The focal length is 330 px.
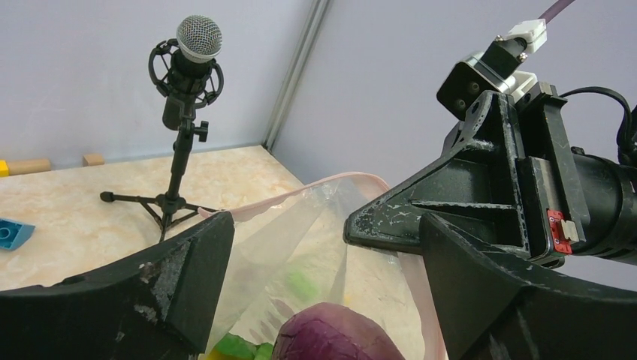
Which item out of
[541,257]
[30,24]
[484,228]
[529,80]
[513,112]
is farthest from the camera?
[30,24]

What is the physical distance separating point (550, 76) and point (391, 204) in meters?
0.522

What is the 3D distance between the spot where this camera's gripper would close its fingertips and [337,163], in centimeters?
65.9

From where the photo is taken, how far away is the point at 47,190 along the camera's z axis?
0.483 m

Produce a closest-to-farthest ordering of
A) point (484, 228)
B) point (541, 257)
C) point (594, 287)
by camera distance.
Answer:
point (594, 287) → point (541, 257) → point (484, 228)

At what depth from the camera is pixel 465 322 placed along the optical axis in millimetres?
99

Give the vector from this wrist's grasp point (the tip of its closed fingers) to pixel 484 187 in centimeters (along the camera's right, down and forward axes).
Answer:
(8.6, -1.6, 2.4)

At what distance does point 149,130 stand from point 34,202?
234 mm

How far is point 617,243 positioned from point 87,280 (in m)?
0.234

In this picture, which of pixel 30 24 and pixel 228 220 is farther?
pixel 30 24

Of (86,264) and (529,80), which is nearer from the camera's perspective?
(529,80)

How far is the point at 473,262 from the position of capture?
94 millimetres

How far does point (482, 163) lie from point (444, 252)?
0.084 metres

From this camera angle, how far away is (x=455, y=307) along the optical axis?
0.107m

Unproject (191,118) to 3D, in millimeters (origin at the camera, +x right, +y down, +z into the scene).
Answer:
(-173, -80, 424)

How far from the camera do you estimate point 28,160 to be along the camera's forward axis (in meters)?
0.512

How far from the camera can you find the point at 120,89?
1.810 feet

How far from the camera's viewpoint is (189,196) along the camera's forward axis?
1.967 ft

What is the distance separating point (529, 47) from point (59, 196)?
61.2cm

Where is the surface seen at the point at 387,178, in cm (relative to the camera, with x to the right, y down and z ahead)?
(14.2, -0.3, 73.0)

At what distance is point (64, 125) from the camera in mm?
523

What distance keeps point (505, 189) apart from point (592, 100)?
49.0cm

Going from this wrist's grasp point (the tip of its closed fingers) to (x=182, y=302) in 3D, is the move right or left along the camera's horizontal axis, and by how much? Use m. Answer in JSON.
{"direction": "left", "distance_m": 0.043}

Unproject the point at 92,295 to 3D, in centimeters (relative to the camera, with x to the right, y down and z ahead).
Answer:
(-4.4, 2.2, 6.1)

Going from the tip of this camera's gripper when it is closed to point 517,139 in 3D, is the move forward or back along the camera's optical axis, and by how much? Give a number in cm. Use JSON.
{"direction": "forward", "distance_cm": 2.6}

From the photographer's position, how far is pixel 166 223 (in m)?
0.485
